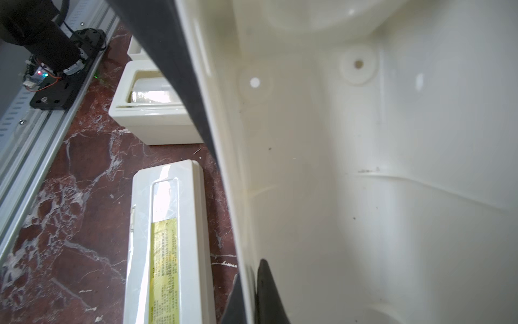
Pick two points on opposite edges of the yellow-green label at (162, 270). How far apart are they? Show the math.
Real size ~ 3.0 cm
Opposite edges: (150, 270), (177, 270)
Apparent size = 177 - 150 = 27 px
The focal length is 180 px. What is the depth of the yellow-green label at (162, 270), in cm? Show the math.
Depth = focal length * real size / apparent size = 180 * 3.0 / 27 = 20.0 cm
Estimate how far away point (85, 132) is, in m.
0.309
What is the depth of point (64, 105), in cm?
32.5
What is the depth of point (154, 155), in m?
0.285
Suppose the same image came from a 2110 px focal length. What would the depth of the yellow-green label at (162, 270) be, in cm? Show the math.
Depth = focal length * real size / apparent size = 2110 * 3.0 / 27 = 234.4 cm
